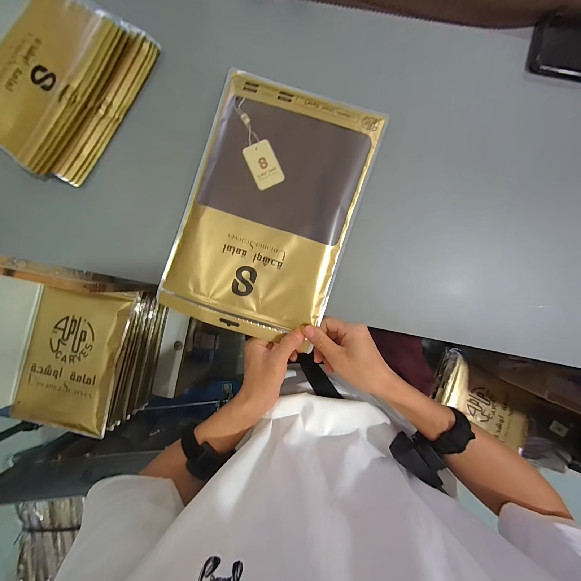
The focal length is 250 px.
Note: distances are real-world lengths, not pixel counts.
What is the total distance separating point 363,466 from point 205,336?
863mm

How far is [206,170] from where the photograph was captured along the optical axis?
362mm

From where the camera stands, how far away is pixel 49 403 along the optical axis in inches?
22.94

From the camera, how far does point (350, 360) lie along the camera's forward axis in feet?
1.04

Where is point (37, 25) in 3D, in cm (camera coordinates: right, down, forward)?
(-37.6, -39.4, 36.8)

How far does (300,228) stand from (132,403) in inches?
26.08

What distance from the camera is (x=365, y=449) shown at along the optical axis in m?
0.34

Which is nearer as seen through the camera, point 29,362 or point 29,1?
point 29,1

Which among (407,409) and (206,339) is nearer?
(407,409)

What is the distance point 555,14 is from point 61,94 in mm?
713

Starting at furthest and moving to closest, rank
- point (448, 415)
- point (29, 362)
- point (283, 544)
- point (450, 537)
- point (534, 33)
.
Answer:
point (29, 362)
point (534, 33)
point (448, 415)
point (450, 537)
point (283, 544)

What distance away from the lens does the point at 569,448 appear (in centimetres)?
94.9

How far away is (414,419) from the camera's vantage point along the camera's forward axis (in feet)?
1.02

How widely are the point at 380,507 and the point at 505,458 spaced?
170 millimetres

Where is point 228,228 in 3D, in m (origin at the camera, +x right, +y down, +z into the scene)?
(-0.088, -0.089, 0.352)

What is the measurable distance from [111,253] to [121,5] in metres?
0.36

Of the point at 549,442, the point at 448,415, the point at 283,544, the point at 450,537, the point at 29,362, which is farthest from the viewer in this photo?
the point at 549,442

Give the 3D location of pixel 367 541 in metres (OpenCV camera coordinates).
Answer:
(0.065, 0.214, 0.211)

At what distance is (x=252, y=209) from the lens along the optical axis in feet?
1.18

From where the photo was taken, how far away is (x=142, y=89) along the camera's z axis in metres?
0.38

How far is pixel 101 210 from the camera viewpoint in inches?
15.72

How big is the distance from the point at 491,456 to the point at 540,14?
1.986 feet

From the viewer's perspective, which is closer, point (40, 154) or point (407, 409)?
point (407, 409)
